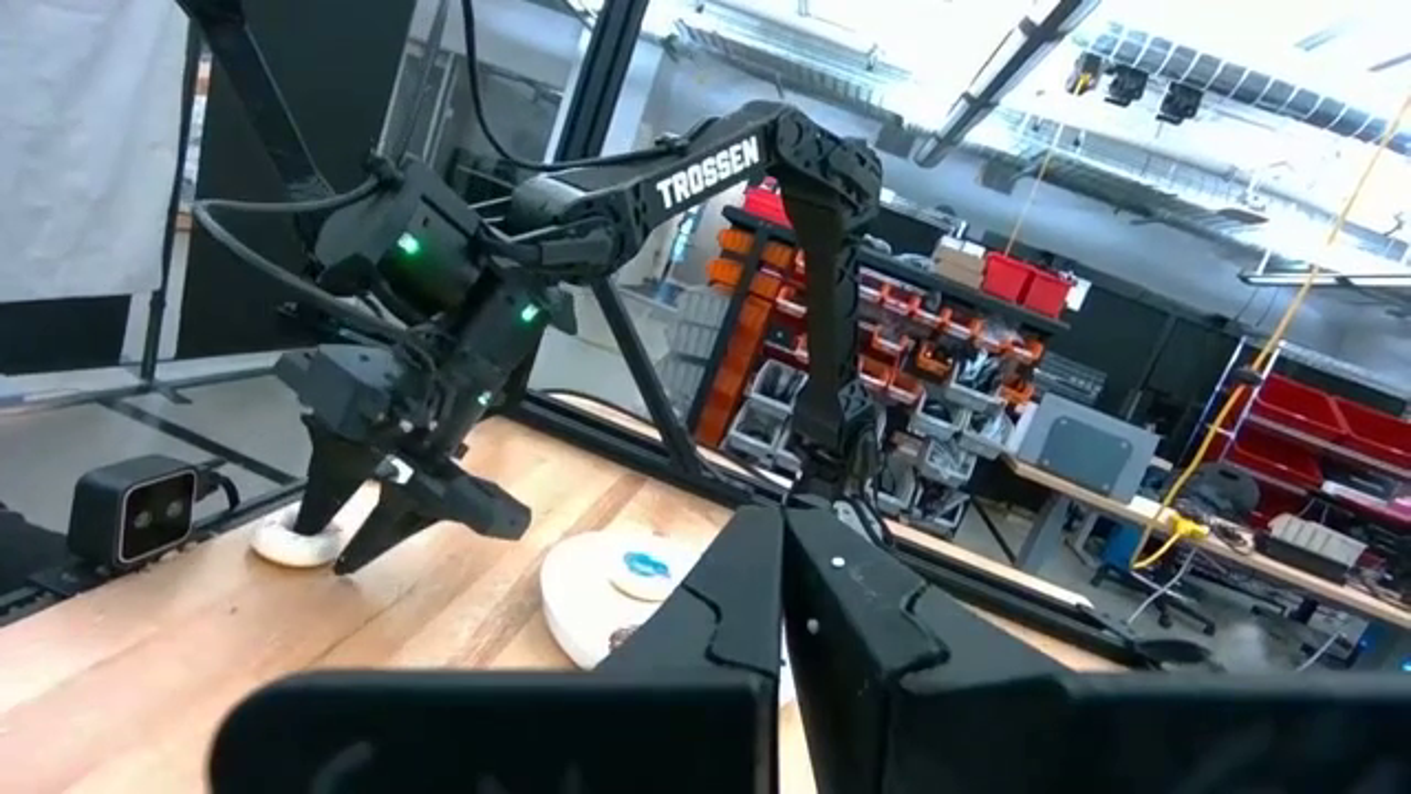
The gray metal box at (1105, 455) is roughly 22.4 cm across.
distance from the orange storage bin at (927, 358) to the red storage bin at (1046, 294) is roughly 39.4 cm
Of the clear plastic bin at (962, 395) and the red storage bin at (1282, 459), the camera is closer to the clear plastic bin.
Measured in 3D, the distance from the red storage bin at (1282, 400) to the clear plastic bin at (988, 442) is 244.4 cm.
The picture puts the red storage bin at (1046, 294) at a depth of 213.2 cm.
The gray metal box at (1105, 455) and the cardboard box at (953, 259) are 74.0 cm apart.
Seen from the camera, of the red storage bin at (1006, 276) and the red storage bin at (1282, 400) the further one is the red storage bin at (1282, 400).
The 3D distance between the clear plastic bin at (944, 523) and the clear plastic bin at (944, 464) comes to 18.6 cm.
